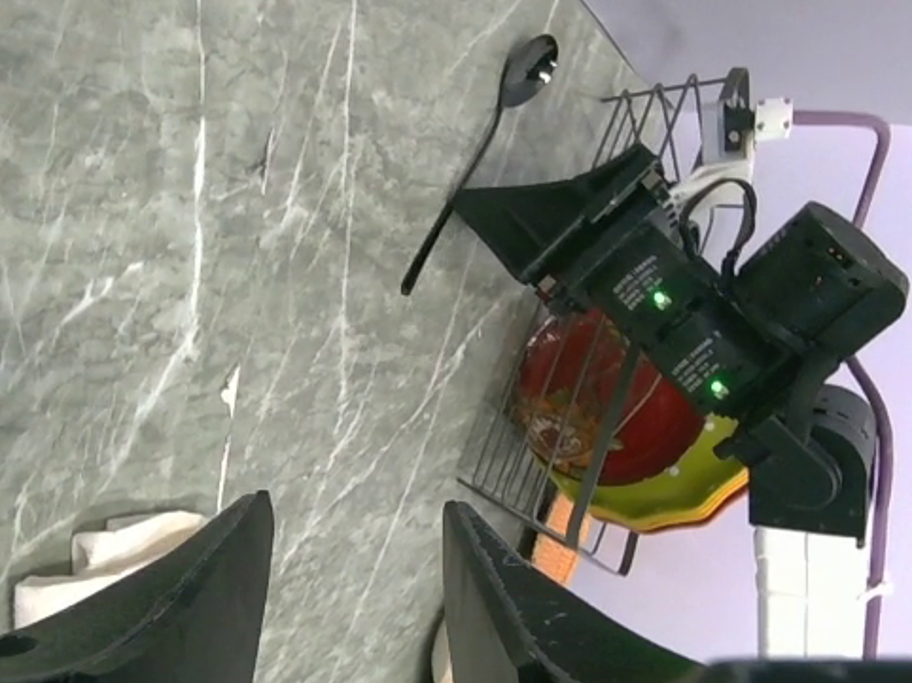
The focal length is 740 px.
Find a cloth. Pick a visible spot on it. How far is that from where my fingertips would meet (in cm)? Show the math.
Where the fingertips would meet: at (354, 509), depth ≈ 14.9 cm
Cloth: at (106, 557), depth ≈ 30.7 cm
Forward = object depth − fingertip depth = 30.7 − 14.9 = 15.8 cm
Right of the fingertips ≈ -10.9 cm
Down from the fingertips ≈ 3.9 cm
Distance = √(forward² + right² + down²) = √(15.8² + (-10.9)² + 3.9²) = 19.6 cm
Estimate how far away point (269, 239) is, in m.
0.359
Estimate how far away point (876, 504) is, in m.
0.414
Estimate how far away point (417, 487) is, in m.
0.559
